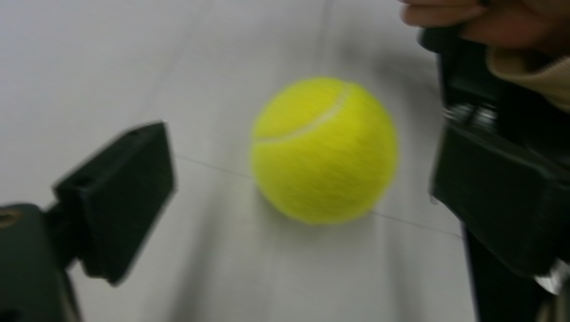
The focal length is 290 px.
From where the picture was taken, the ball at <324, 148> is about 10.9 cm away.
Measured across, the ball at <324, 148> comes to 6.1 cm.
